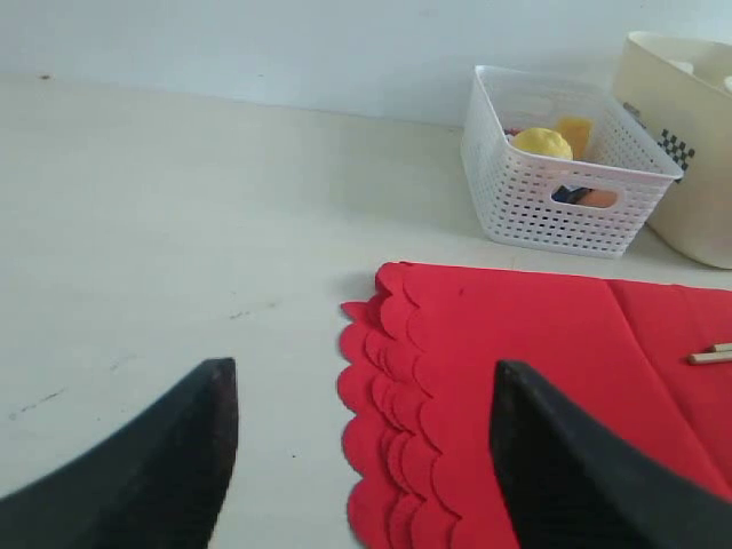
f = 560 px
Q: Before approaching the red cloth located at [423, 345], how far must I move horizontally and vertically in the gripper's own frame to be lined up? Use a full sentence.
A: The alignment correction needed for the red cloth located at [423, 345] in the gripper frame is 4cm to the right and 12cm down.
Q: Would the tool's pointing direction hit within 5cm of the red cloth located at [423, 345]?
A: No
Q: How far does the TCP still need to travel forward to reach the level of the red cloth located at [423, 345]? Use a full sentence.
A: In the gripper's forward direction, the gap from the tips to the red cloth located at [423, 345] measures 22cm.
